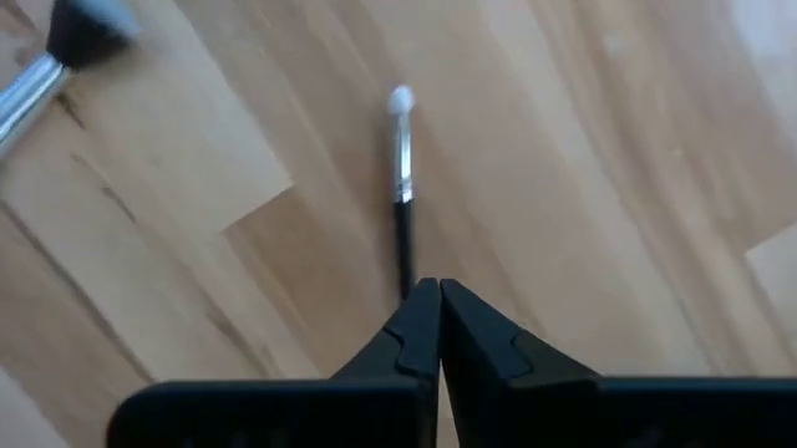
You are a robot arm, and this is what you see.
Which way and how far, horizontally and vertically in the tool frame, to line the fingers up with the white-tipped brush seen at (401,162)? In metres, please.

Left 0.012 metres, up 0.026 metres.

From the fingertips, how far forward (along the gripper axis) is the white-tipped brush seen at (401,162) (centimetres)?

Approx. 4.7 centimetres.

